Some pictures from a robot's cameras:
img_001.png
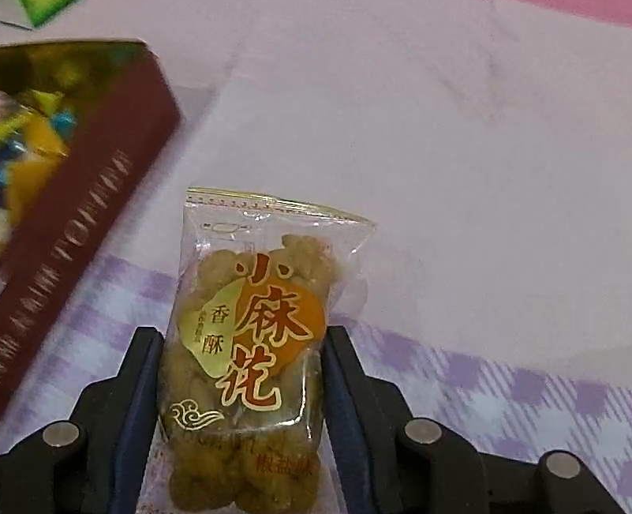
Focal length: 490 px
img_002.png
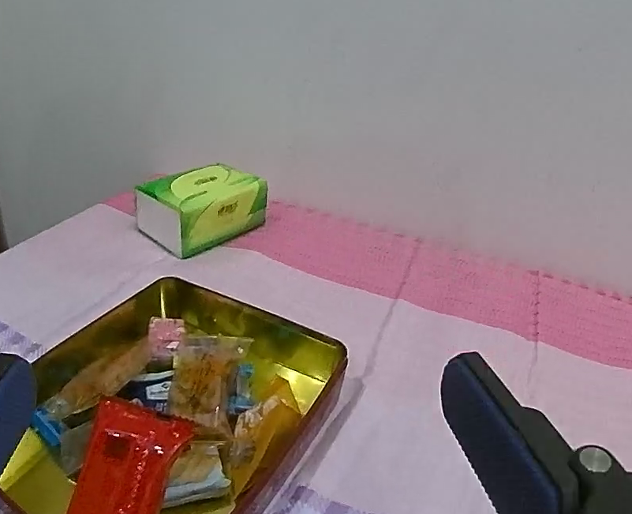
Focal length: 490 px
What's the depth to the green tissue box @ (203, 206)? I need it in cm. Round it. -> Roughly 52 cm.
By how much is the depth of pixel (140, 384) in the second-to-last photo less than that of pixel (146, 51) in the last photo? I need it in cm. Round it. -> 56 cm.
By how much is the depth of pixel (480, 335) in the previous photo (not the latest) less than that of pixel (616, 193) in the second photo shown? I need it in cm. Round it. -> 33 cm.
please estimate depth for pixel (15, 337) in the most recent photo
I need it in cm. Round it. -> Roughly 37 cm.
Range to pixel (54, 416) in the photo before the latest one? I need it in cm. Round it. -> Roughly 17 cm.
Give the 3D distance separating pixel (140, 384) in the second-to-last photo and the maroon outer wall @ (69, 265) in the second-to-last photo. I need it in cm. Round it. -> Roughly 13 cm.
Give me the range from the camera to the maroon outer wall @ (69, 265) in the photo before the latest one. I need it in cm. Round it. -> Roughly 19 cm.
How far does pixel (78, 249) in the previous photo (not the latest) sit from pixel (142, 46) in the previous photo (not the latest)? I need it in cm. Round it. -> Roughly 11 cm.
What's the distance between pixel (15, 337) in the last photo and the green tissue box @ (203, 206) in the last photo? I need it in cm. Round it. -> Roughly 24 cm.
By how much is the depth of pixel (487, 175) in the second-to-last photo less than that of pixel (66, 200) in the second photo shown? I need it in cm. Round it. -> 66 cm.
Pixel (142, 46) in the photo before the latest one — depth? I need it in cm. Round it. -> Roughly 21 cm.
